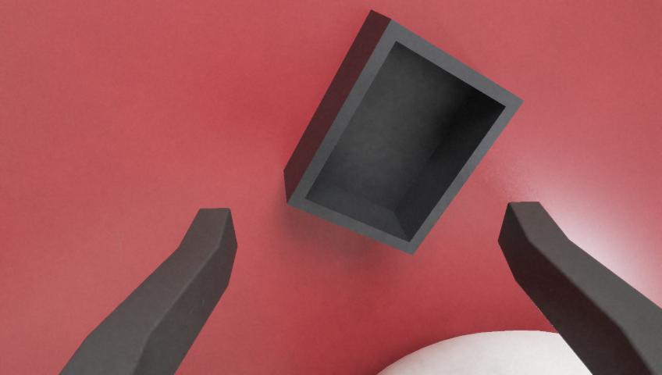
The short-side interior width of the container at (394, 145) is 49mm.
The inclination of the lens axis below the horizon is 62°.
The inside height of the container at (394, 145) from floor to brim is 26mm.
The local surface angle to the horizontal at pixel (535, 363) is 69°.
